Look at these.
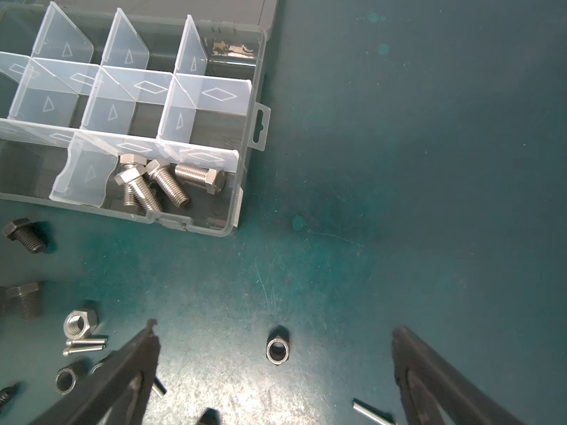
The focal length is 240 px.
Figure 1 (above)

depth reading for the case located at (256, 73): 22.6 cm.
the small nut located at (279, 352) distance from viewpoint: 22.9 cm.
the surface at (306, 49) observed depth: 28.9 cm.
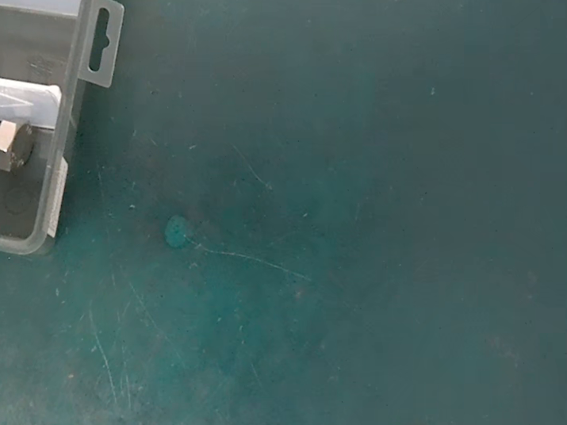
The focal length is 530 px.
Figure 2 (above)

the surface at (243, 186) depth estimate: 28.8 cm.
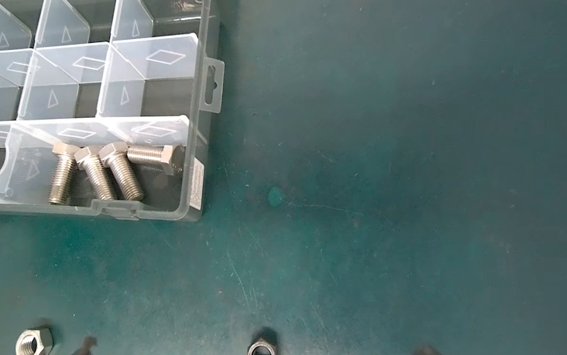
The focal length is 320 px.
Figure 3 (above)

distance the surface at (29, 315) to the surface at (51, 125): 16.0 cm.
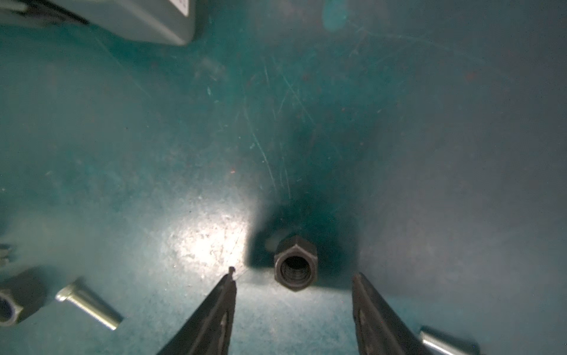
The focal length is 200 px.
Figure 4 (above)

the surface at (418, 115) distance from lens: 9.4 cm.
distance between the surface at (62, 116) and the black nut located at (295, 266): 14.3 cm.
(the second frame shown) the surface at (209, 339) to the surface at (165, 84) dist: 13.0 cm.
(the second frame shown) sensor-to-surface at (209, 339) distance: 26.9 cm.
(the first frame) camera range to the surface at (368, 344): 23.0 cm.
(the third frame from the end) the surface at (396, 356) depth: 28.8 cm.
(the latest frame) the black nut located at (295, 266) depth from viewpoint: 10.6 cm.
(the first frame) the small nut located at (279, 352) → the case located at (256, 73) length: 25.0 cm.
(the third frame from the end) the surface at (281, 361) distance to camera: 27.6 cm.
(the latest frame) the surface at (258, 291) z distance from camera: 11.2 cm.
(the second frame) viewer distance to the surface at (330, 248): 29.2 cm.
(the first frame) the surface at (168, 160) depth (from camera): 24.0 cm.
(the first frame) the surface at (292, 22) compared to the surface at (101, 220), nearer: The surface at (101, 220).
